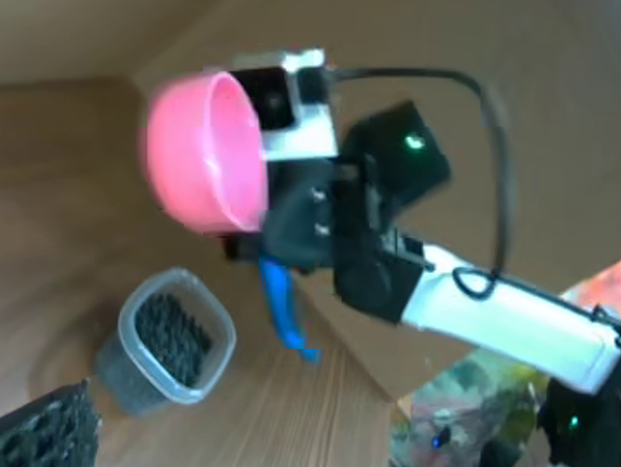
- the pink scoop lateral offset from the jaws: left: 70 millimetres
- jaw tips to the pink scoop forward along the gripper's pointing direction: 156 millimetres
